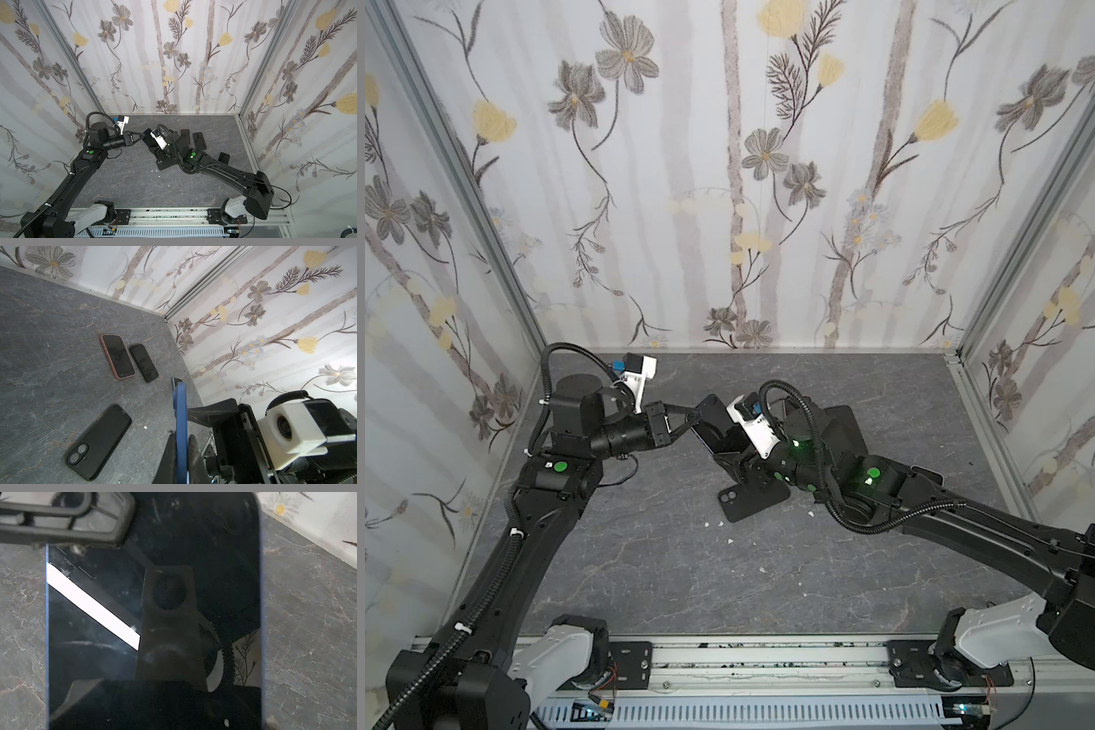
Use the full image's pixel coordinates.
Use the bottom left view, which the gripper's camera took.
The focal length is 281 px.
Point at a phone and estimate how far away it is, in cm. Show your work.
Position in the image: (153, 651)
Edges: (47, 665), (253, 662)
Size in the image = √((253 − 47)² + (665 − 662)²) = 206 px
True size ≈ 6.6 cm
Depth = focal length × true size ÷ size in the image = 281 × 6.6 ÷ 206 = 9.0 cm
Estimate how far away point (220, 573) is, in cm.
9.0
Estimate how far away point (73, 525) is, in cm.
8.8
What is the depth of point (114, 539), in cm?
8.9
